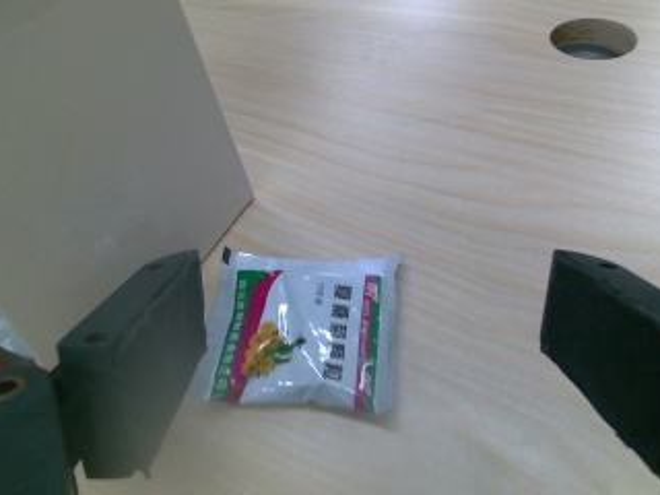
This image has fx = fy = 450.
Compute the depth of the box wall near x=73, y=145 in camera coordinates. 14.0 centimetres
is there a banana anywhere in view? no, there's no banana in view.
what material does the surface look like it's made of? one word wood
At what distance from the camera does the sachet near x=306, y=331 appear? 17.5 centimetres
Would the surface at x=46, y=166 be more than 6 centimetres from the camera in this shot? Yes
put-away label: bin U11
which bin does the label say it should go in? bin U11
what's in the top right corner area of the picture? it's a round hole in the surface.
